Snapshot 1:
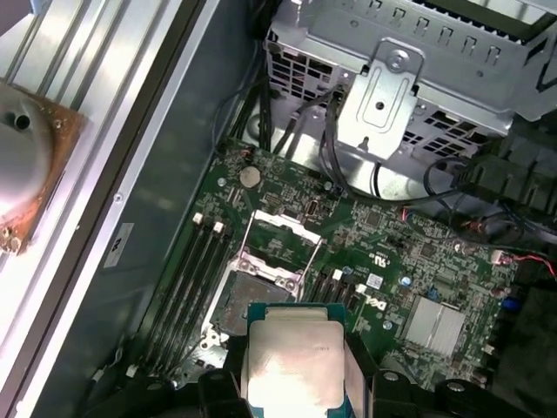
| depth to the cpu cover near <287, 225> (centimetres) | 32.4 |
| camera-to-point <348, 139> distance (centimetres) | 24.9 |
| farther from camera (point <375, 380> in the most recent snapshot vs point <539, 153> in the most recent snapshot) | point <539, 153> in the most recent snapshot |
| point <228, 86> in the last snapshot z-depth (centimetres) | 29.5 |
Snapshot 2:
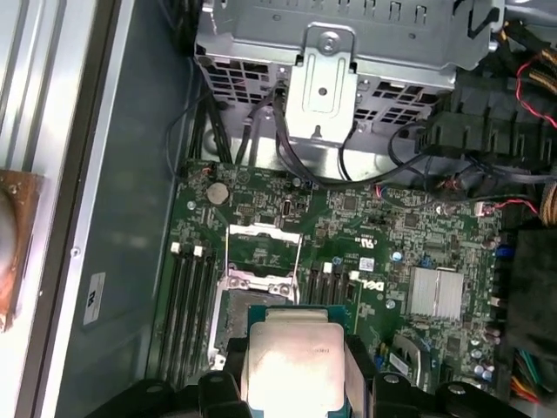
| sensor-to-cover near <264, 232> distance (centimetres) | 32.0 |
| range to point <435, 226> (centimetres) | 31.9 |
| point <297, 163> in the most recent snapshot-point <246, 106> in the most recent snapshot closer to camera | point <297, 163> in the most recent snapshot |
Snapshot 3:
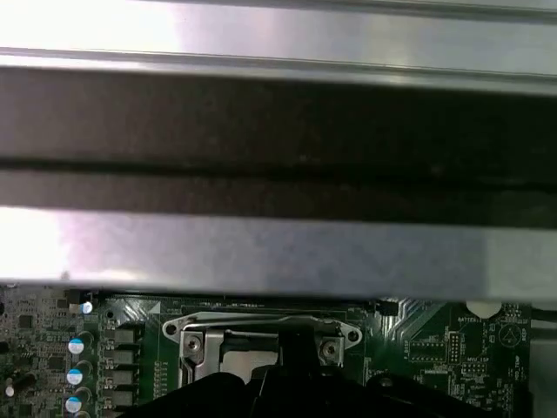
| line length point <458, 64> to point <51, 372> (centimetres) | 28.4 |
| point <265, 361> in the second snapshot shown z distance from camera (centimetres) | 14.6 |
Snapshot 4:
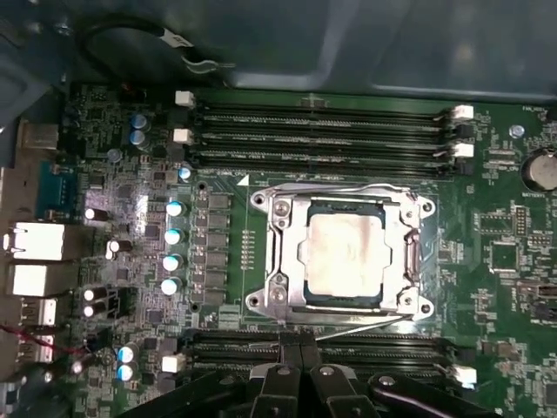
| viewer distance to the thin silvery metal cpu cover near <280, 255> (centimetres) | 18.5 |
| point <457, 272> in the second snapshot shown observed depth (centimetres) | 31.5 |
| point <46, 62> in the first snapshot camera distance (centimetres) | 36.3 |
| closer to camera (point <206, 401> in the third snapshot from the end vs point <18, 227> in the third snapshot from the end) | point <206, 401> in the third snapshot from the end |
